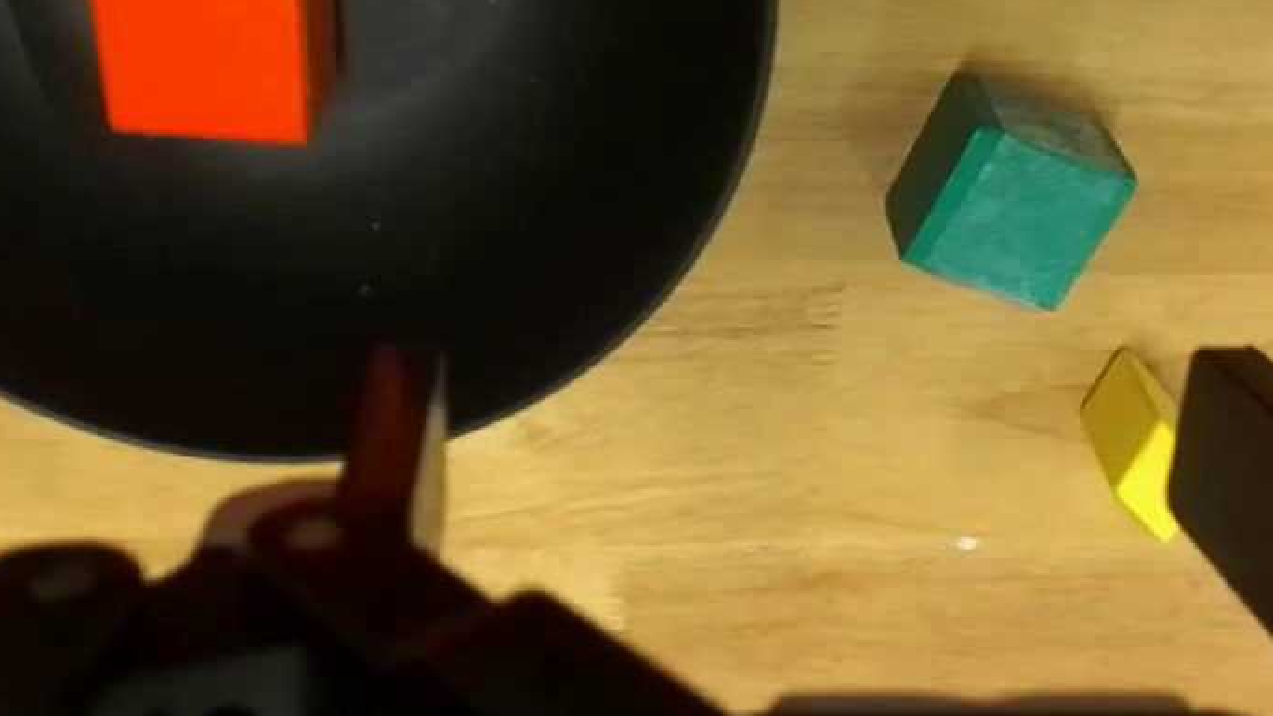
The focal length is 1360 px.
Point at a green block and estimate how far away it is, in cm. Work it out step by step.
Location: (1015, 185)
Opposite edges: (915, 148), (1101, 241)
Size in the image = √((1101 - 915)² + (241 - 148)²) = 208 px
True size ≈ 3.9 cm
Distance = focal length · true size / size in the image = 1360 · 3.9 / 208 = 25.5 cm
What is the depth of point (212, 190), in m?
0.282
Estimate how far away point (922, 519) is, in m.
0.333
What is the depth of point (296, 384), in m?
0.257
